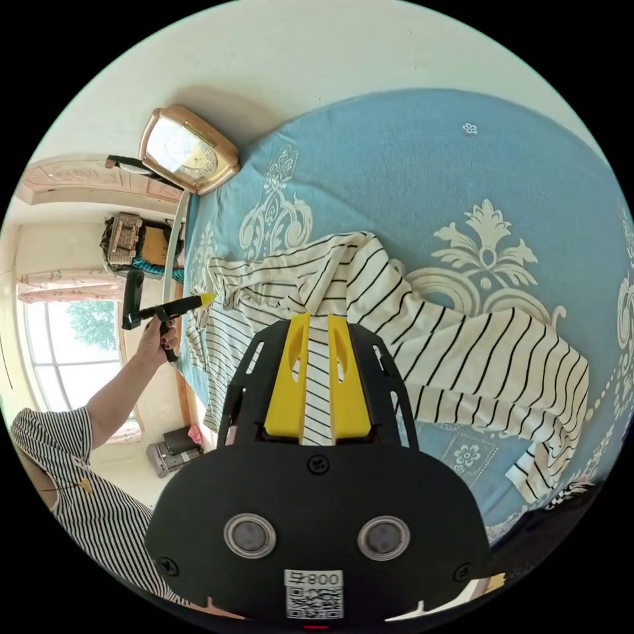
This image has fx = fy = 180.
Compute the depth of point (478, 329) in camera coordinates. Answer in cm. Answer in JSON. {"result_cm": 15.1}
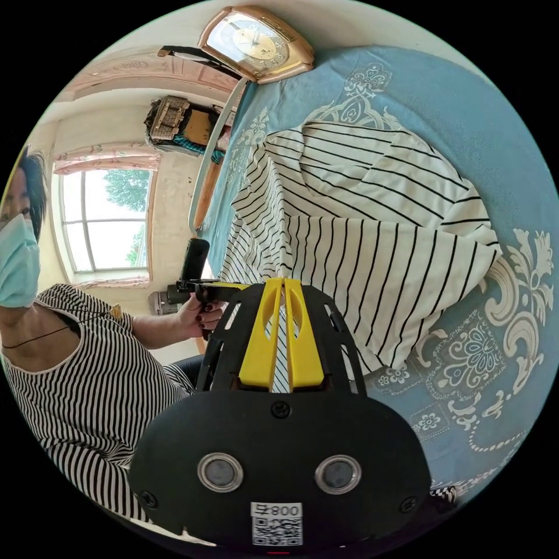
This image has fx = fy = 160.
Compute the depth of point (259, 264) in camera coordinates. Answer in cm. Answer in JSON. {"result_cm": 39.5}
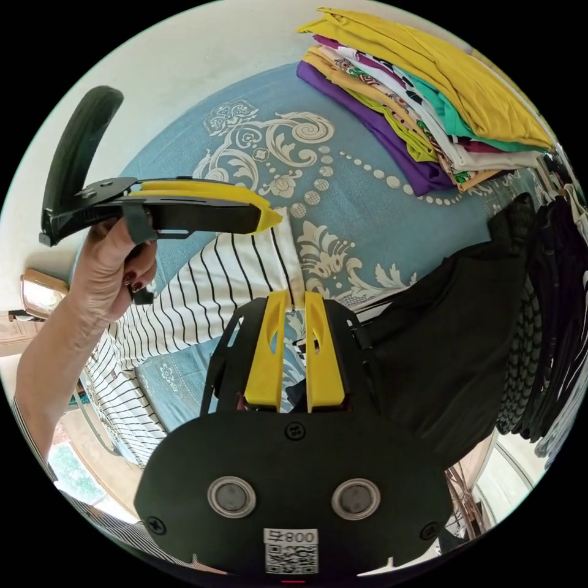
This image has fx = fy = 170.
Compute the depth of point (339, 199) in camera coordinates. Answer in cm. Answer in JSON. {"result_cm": 18.0}
